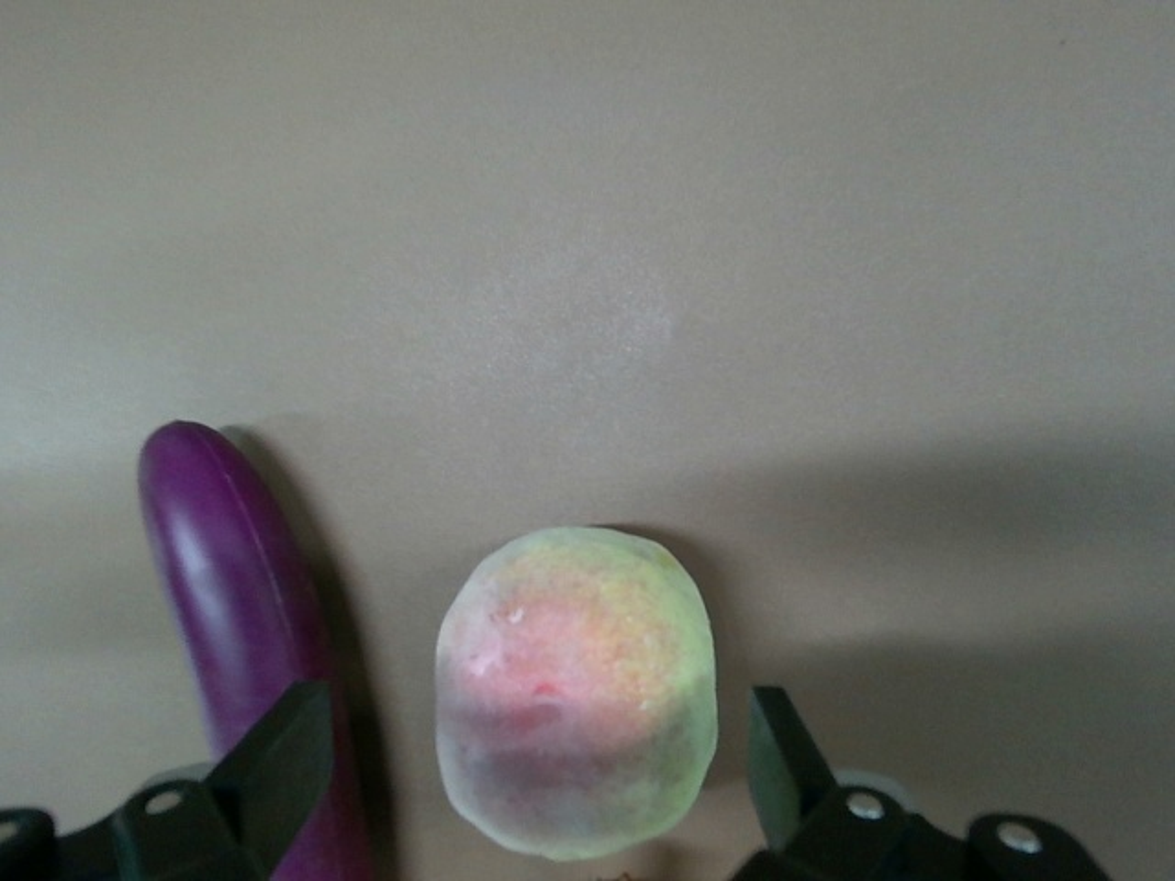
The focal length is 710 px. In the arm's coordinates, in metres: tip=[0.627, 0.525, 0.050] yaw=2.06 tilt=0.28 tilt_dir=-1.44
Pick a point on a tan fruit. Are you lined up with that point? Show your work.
Tan fruit: at (575, 691)
Going straight down, the gripper lands at: (545, 701)
Offset right in the picture ≈ 0.009 m
Offset up in the picture ≈ 0.006 m
Picture right, in the arm's axes = (cos(yaw), sin(yaw)) = (cos(2.06), sin(2.06)) = (-0.470, 0.883)
Picture up, in the arm's axes = (-sin(yaw), cos(yaw)) = (-0.883, -0.470)
Move = offset right × picture right + offset up × picture up = 0.009 × (-0.470, 0.883) + 0.006 × (-0.883, -0.470) = (-0.010, 0.005) m
Goal = tip + move = (0.627, 0.525) + (-0.010, 0.005) = (0.617, 0.530) m
Length of the move = √((-0.010)² + 0.005²) = 0.011 m
Lined up (within 0.02 m)? 0.011 < 0.02, so yes
